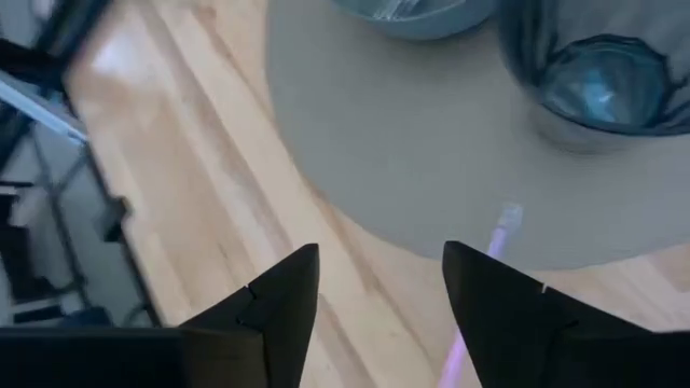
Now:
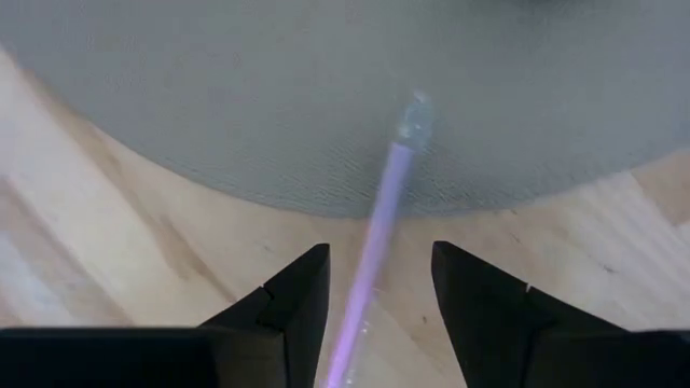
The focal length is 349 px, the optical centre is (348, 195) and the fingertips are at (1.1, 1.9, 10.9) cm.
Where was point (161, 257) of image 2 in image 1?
[356, 277]
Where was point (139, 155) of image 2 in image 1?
[350, 219]
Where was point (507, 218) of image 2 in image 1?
[567, 276]
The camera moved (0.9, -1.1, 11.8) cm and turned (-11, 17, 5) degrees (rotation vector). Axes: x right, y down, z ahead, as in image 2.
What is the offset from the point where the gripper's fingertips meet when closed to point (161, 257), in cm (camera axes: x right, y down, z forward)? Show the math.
Same point in image 1: (356, 277)
Lens distortion: small
With the camera's turn undone = (356, 277) rotated by (11, -17, -5) degrees = (255, 213)
Shift in x = 255 - 161 = 94 px
Pixels from centre = 255 - 348 = -93 px
Depth = (focal length × move right - pixels from centre × move ahead) / shift = (349 × 0.9 - (-93) × 11.8) / 94 = (314.1 - (-1097.4)) / 94 = 1411.5 / 94 = 15.0 cm
Right of the camera = (x - centre x) × depth / focal length = (161 - 348) × 15.0 / 349 = -8.0 cm
Down from the camera = (y - centre y) × depth / focal length = (257 - 195) × 15.0 / 349 = 2.7 cm
From the fingertips = (right, down, depth) - fingertips = (-8.0, 2.7, 15.0) - (1.1, 1.9, 10.9) = (-9.1, 0.8, 4.1) cm
Would closing now pinch that exact spot? no
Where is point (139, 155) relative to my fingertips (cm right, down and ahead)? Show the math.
Same point in image 1: (350, 219)
Lens distortion: small
With the camera's turn undone = (350, 219) rotated by (11, -17, -5) degrees = (242, 155)
Shift in x = 242 - 139 = 103 px
Pixels from centre = 242 - 348 = -106 px
Depth = (focal length × move right - pixels from centre × move ahead) / shift = (349 × 0.9 - (-106) × 11.8) / 103 = (314.1 - (-1250.8)) / 103 = 1564.9 / 103 = 15.2 cm
Right of the camera = (x - centre x) × depth / focal length = (139 - 348) × 15.2 / 349 = -9.1 cm
Down from the camera = (y - centre y) × depth / focal length = (155 - 195) × 15.2 / 349 = -1.7 cm
From the fingertips = (right, down, depth) - fingertips = (-9.1, -1.7, 15.2) - (1.1, 1.9, 10.9) = (-10.2, -3.6, 4.3) cm
Would closing now pinch that exact spot? no
